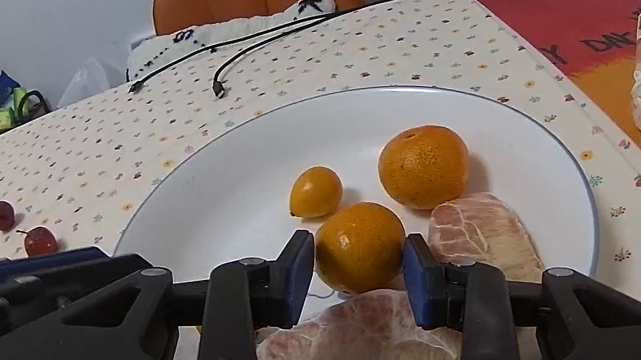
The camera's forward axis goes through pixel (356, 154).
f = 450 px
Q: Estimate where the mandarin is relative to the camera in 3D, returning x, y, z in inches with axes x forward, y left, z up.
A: (7.7, -1.1, -0.5)
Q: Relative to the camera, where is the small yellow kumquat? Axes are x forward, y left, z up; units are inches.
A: (8.6, 0.9, -1.1)
